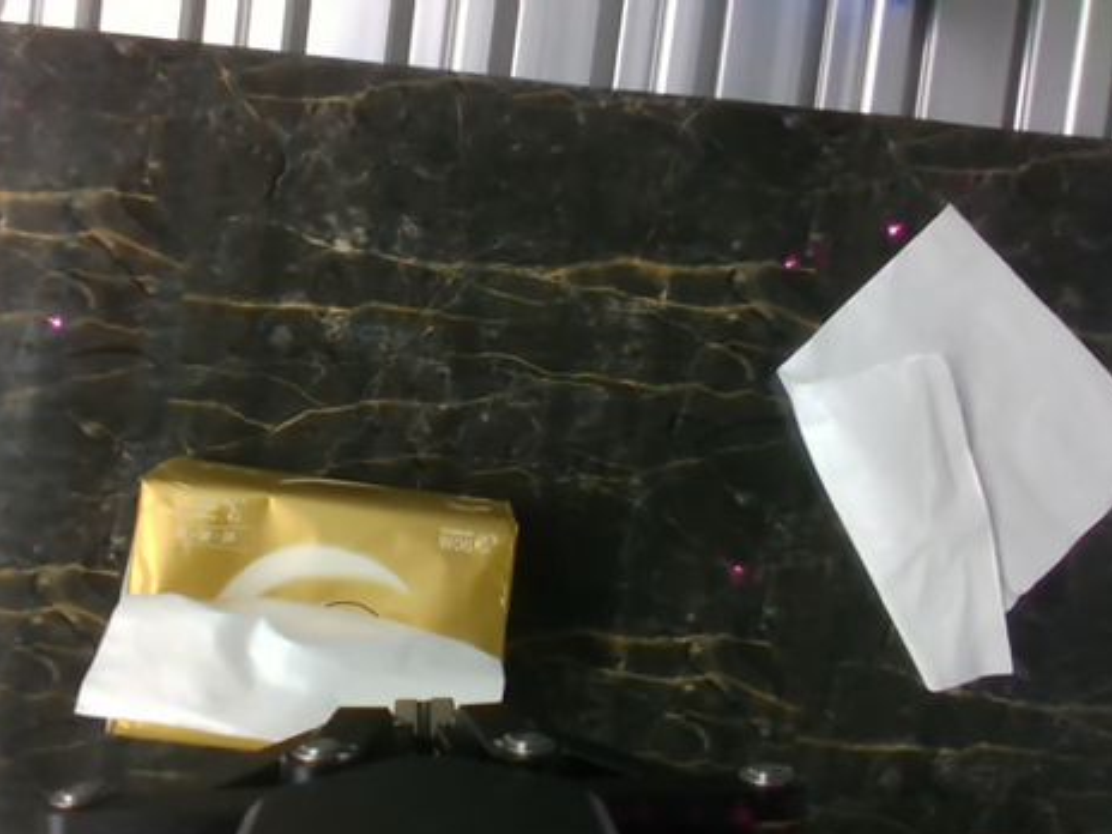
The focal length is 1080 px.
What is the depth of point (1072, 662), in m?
0.428
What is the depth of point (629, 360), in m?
0.424
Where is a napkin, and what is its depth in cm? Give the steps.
Pixel: (945, 327)
Edge pixels: (824, 324), (1052, 564)
Span in the image = √((1052 - 824)² + (564 - 324)²) = 331 px
Physical span ≈ 13.0 cm
Depth = focal length · physical span / span in the image = 1080 · 13.0 / 331 = 42.4 cm
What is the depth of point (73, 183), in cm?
42.0
